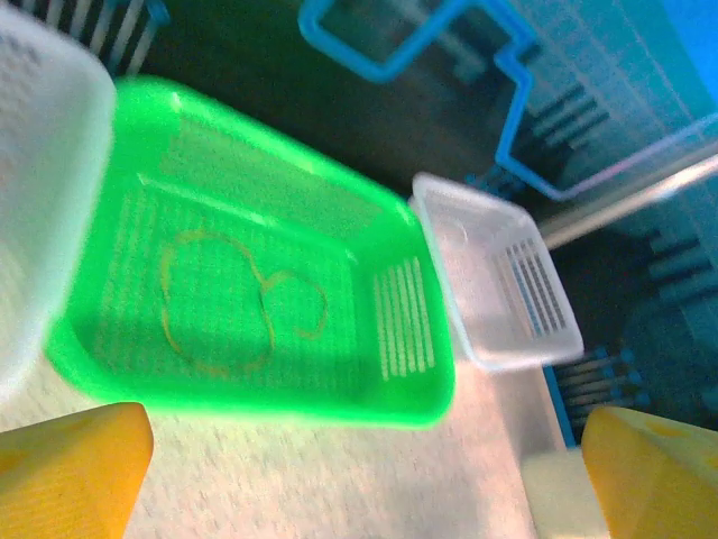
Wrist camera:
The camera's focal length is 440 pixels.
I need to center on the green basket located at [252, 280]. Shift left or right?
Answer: Left
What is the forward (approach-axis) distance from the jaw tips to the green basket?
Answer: About 33 cm
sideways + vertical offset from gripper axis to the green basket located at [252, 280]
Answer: Left 12 cm and down 14 cm
